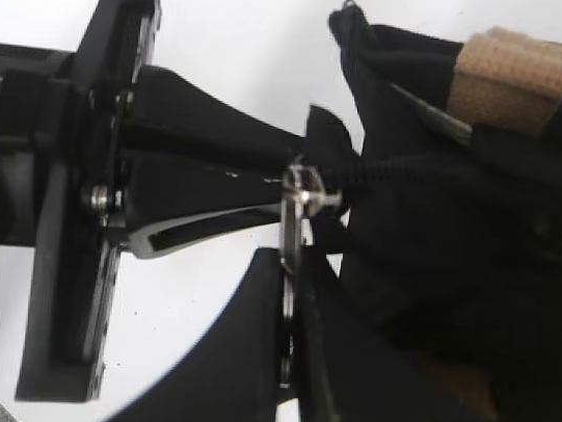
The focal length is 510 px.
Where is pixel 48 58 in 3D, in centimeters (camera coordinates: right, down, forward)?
(-6.6, -4.3, 14.5)

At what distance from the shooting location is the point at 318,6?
31.9cm

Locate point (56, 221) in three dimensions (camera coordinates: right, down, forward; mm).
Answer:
(-56, 3, 131)

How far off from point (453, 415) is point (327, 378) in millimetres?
17

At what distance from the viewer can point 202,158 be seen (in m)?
0.146

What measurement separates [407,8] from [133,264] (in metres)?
0.242

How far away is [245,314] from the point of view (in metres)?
0.089

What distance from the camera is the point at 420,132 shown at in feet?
0.420

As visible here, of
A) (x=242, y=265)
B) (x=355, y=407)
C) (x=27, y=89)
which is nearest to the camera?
(x=355, y=407)

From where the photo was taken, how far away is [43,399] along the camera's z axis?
13.5 cm

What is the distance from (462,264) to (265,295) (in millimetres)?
58

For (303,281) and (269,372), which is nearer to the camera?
(269,372)

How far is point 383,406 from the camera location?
0.208ft

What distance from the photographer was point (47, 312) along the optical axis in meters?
0.131

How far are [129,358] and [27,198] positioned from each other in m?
0.243

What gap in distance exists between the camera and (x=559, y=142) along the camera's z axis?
0.381ft

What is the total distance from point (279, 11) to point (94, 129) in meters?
0.219

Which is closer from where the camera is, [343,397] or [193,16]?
[343,397]

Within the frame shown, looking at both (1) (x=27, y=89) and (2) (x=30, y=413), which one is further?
(2) (x=30, y=413)

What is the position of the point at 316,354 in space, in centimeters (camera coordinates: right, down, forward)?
(0.5, 2.1, 7.7)

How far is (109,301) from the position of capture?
0.513 feet

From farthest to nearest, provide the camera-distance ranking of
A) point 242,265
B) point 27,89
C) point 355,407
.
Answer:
1. point 242,265
2. point 27,89
3. point 355,407
